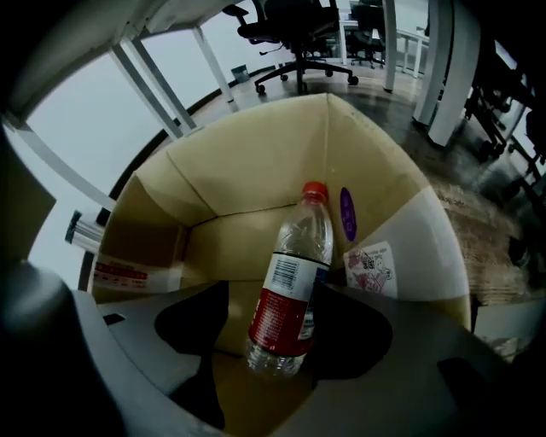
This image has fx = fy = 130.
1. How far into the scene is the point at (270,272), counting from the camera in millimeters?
120 millimetres.
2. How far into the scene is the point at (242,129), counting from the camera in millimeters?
116 millimetres.
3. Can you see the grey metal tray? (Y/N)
N.
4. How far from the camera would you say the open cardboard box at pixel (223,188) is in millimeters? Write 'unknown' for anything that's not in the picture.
180 millimetres.
